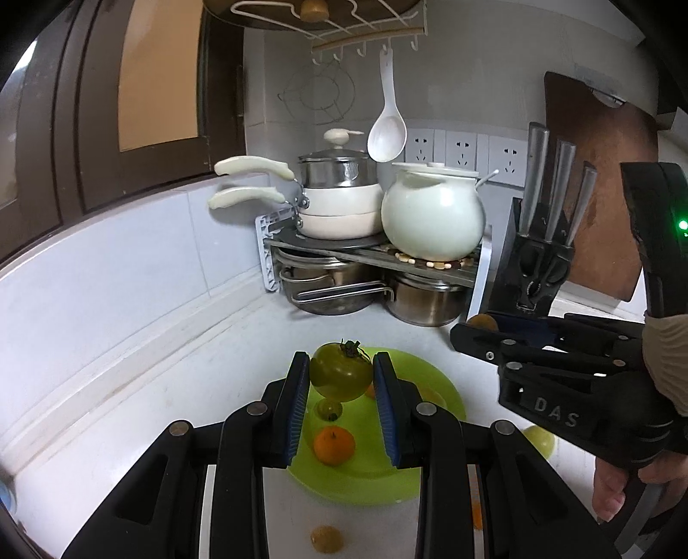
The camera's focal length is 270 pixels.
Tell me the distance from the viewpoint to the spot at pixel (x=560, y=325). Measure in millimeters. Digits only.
122

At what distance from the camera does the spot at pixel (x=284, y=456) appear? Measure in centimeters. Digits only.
6.1

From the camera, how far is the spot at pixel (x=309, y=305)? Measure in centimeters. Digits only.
47.5

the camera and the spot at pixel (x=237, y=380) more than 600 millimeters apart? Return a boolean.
false

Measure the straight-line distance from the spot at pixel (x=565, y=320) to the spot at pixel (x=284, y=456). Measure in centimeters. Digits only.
17.1

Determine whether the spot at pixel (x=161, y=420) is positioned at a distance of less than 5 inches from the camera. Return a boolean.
false

